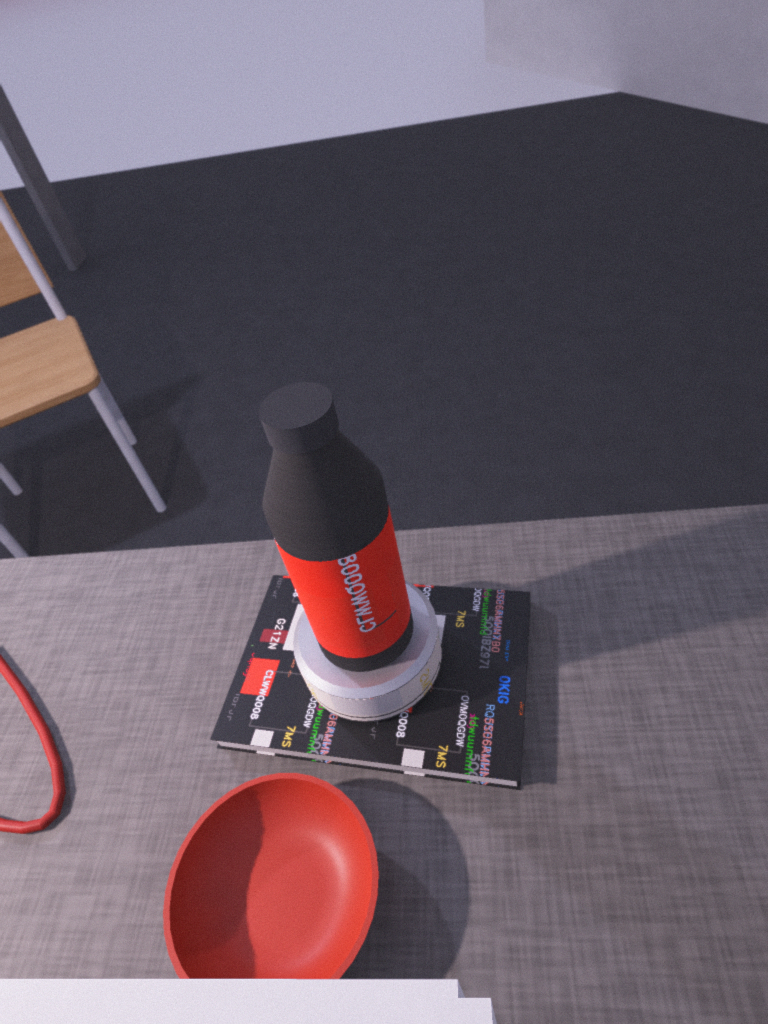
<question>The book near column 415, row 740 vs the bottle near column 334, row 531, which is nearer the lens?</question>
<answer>bottle</answer>
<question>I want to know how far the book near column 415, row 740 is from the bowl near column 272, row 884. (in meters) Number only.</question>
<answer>0.101</answer>
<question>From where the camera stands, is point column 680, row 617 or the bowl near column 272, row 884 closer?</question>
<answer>bowl near column 272, row 884</answer>
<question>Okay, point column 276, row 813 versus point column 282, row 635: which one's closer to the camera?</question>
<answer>point column 276, row 813</answer>
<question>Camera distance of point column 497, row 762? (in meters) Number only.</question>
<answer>0.345</answer>
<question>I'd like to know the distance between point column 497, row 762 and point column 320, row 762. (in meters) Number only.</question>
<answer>0.101</answer>
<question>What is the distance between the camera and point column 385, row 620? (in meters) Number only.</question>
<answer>0.329</answer>
